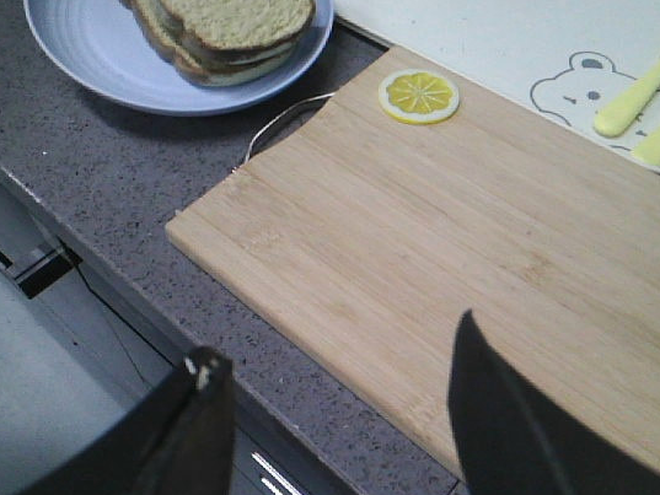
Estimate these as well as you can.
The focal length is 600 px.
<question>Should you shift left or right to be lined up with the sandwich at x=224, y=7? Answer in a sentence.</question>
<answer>To line up with the sandwich at x=224, y=7, the gripper must shift left.</answer>
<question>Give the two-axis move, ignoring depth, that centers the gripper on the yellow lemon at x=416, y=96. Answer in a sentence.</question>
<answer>Centering the claw on the yellow lemon at x=416, y=96 means moving it 5.9 cm to the right and 0.2 cm up.</answer>
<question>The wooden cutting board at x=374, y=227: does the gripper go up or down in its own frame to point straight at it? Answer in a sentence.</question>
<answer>In gripper coordinates, the vertical direction toward the wooden cutting board at x=374, y=227 is down.</answer>
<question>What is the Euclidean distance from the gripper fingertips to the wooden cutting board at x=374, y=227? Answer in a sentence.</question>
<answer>The gap from the gripper tips to the wooden cutting board at x=374, y=227 is around 25.3 cm.</answer>
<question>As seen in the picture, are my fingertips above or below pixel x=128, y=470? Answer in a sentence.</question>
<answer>The fingertips appear above pixel x=128, y=470 in the picture.</answer>
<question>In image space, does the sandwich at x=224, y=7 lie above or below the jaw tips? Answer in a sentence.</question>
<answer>The sandwich at x=224, y=7 appears above the jaw tips in the camera image.</answer>
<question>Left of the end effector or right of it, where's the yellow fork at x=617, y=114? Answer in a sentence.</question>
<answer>With respect to the fingers, the yellow fork at x=617, y=114 is located on the right.</answer>
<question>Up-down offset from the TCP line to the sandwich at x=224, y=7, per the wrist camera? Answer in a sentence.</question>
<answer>The vertical component of the sandwich at x=224, y=7's offset from the gripper axis, in the wrist image, is 6.1 cm up.</answer>
